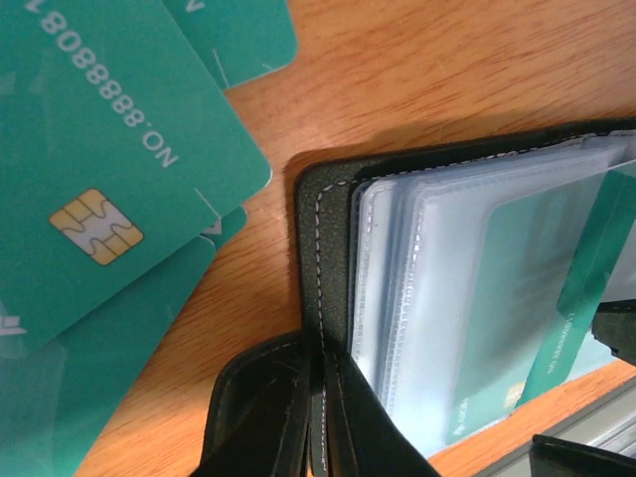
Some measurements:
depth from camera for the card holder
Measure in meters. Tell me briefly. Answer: Depth: 0.074 m.
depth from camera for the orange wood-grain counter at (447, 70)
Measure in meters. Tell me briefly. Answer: Depth: 0.074 m.
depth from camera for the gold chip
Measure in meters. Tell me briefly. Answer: Depth: 0.059 m.
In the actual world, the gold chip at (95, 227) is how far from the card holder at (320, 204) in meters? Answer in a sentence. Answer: I'd say 0.038 m.
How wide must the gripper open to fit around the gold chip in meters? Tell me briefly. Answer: Something like 0.011 m.
